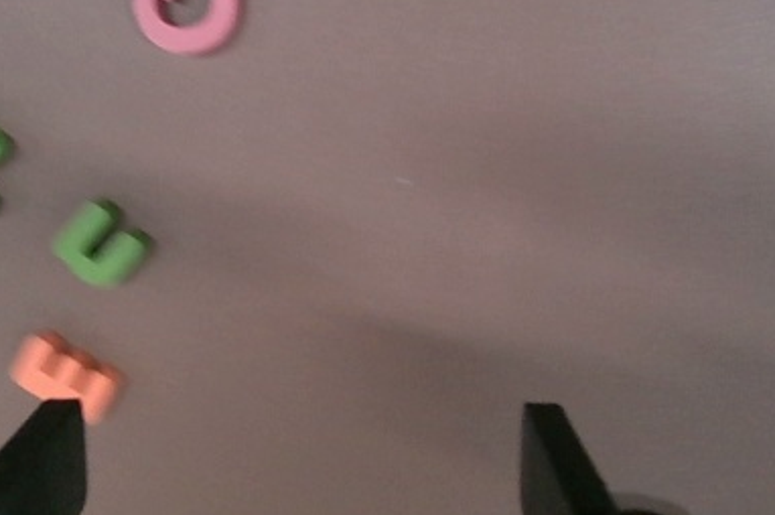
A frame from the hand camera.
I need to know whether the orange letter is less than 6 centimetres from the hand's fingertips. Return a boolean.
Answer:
False
